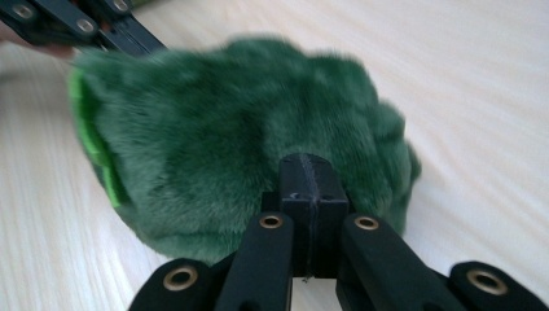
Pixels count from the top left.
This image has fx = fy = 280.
depth of point <382, 90>
Answer:
207 mm
Camera-wise, point <247, 14> or point <427, 25>, which is closer?
Answer:
point <427, 25>
What's the distance to point <89, 218> from the camera position?
Answer:
178 mm
